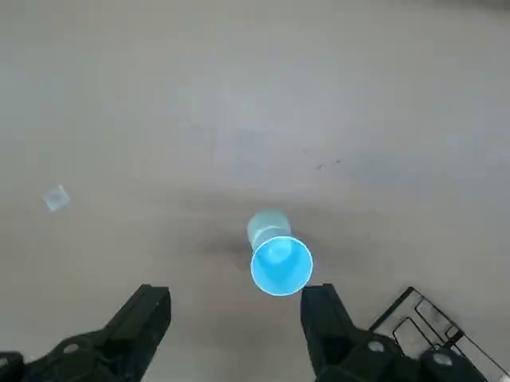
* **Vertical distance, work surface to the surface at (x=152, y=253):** 0 mm
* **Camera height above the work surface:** 522 mm
